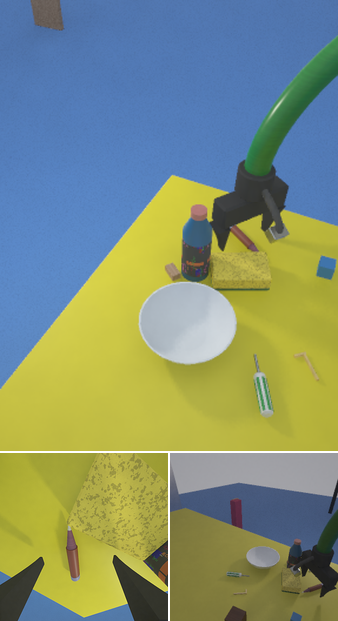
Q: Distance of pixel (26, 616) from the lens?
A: about 167.6 centimetres
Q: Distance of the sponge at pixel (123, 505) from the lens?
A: about 6.9 centimetres
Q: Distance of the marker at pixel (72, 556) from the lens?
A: about 11.6 centimetres
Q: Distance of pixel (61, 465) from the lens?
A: about 8.1 centimetres
